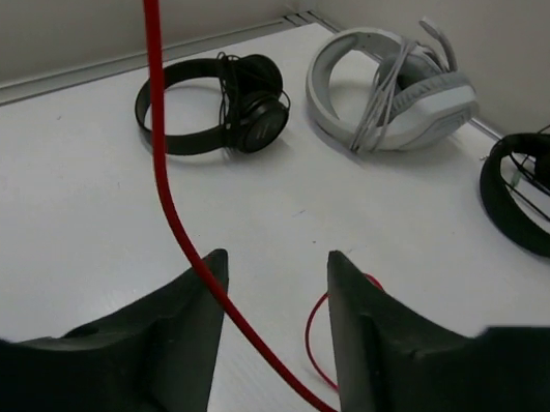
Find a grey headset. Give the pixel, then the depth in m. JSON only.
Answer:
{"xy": [392, 96], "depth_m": 0.452}

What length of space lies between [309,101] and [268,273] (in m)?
0.232

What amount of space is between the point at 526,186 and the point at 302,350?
0.366 m

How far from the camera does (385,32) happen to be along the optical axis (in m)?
0.519

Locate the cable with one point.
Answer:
(163, 201)

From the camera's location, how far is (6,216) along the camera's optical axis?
0.366 m

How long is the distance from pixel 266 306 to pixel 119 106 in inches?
12.00

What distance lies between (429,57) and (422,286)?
0.290m

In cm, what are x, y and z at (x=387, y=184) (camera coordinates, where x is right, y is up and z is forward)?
(12.9, 2.4, 46.1)

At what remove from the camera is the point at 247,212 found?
40.6 centimetres

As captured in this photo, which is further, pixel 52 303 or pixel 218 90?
pixel 218 90

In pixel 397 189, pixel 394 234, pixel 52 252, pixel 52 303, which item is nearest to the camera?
pixel 52 303

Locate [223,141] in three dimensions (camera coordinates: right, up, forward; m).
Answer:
(-0.053, 0.067, 0.424)

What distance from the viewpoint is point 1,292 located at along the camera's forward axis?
321mm

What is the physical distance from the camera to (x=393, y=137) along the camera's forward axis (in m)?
0.451

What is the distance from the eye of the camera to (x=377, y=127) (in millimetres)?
454

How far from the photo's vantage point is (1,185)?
0.388 m

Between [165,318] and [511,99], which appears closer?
[165,318]

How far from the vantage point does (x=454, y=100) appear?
42.7 centimetres
